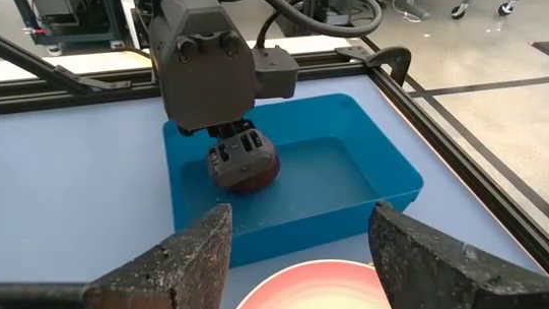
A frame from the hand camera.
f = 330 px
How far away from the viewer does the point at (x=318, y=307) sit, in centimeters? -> Its depth is about 28.5 centimeters.
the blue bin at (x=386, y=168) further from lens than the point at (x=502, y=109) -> no
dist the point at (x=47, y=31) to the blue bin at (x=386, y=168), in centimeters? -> Roughly 290.9 centimeters.
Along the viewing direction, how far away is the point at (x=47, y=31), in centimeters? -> I'd say 242.2 centimeters.
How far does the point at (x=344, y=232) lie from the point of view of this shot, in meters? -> Roughly 0.346 meters.
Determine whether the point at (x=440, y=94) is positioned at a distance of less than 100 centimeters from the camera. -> no
